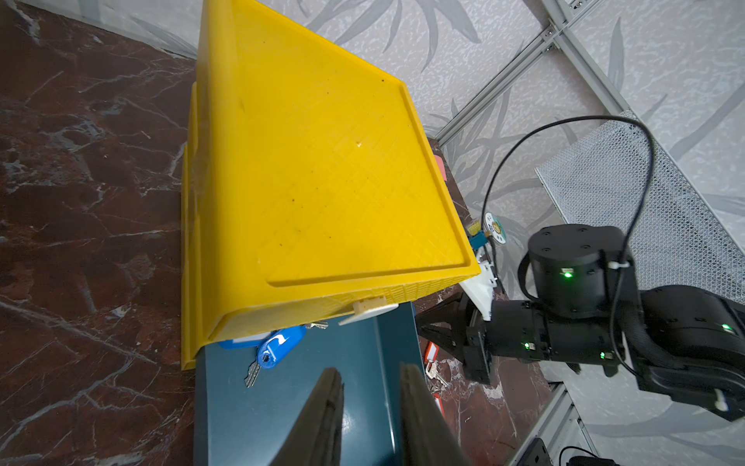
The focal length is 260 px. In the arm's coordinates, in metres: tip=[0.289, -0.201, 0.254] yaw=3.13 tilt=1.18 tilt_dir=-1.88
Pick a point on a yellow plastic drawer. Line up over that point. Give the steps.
Yellow plastic drawer: at (322, 222)
Spot straight below the gripper: (247, 406)
Offset right in the image ≈ -0.018 m, after correcting for the viewing angle (in raw pixels, the point is right of the landing spot)
Offset up in the image ≈ 0.073 m
Image right, in the arm's axes = (cos(yaw), sin(yaw)) = (cos(3.13), sin(3.13)) = (-1.000, 0.012)
Image up, in the arm's axes = (-sin(yaw), cos(yaw)) = (-0.012, -1.000)
Move = offset right * image right + offset up * image up = -0.018 * (-1.000, 0.012) + 0.073 * (-0.012, -1.000) = (0.017, -0.073) m
Goal = tip + move = (0.289, -0.201) + (0.017, -0.073) = (0.306, -0.274) m
Length of the move = sqrt(0.017^2 + (-0.073)^2) = 0.075 m
Lined up before the move (within 0.02 m)? 0.075 >= 0.02, so no
